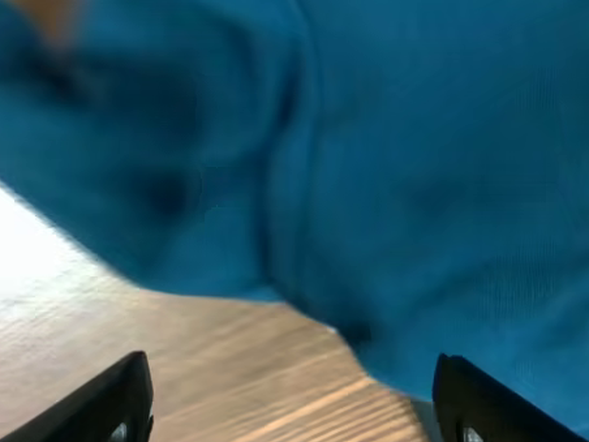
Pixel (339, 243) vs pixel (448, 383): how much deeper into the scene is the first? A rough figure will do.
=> 6 centimetres farther.
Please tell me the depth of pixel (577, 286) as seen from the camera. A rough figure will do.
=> 15 centimetres or so.
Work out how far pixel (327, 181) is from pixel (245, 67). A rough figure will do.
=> I get 4 centimetres.
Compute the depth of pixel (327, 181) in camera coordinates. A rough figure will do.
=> That's 14 centimetres.
